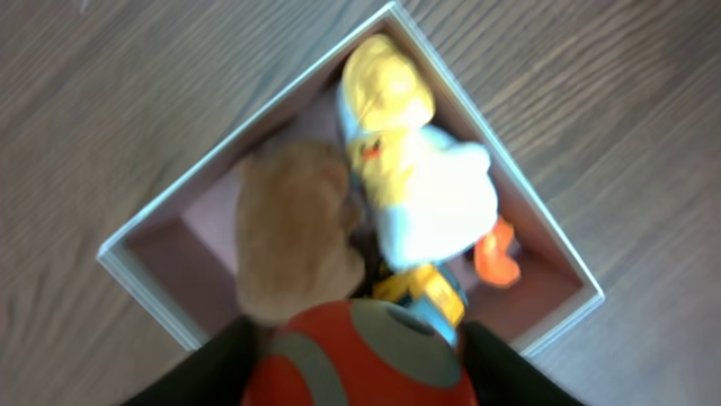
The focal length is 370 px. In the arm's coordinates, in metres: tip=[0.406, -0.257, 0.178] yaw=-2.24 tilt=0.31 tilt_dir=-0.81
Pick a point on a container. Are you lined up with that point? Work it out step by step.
Container: at (166, 255)
Going straight down, the gripper lands at: (358, 333)
Error right in the image ~ -0.118 m
Error up in the image ~ -0.021 m (as if seen from straight overhead; perspective puts the point's pixel above the landing spot)
Image right, in the arm's axes = (cos(yaw), sin(yaw)) = (cos(-2.24), sin(-2.24)) = (-0.620, -0.784)
Image up, in the arm's axes = (-sin(yaw), cos(yaw)) = (0.784, -0.620)
Move = error right * image right + error up * image up = -0.118 * (-0.620, -0.784) + (-0.021) * (0.784, -0.620) = (0.057, 0.106) m
Target = tip + move = (0.406, -0.257) + (0.057, 0.106) = (0.463, -0.151) m
Distance to move = sqrt(0.057**2 + 0.106**2) = 0.120 m
Lined up (within 0.02 m)? 0.120 >= 0.02, so no
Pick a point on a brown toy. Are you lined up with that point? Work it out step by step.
Brown toy: at (299, 215)
Going straight down, the gripper lands at: (358, 333)
Error right in the image ~ -0.029 m
Error up in the image ~ 0.010 m
Image right, in the arm's axes = (cos(yaw), sin(yaw)) = (cos(-2.24), sin(-2.24)) = (-0.620, -0.784)
Image up, in the arm's axes = (-sin(yaw), cos(yaw)) = (0.784, -0.620)
Move = error right * image right + error up * image up = -0.029 * (-0.620, -0.784) + 0.010 * (0.784, -0.620) = (0.026, 0.017) m
Target = tip + move = (0.406, -0.257) + (0.026, 0.017) = (0.432, -0.240) m
Distance to move = sqrt(0.026**2 + 0.017**2) = 0.031 m
Lined up (within 0.02 m)? 0.031 >= 0.02, so no
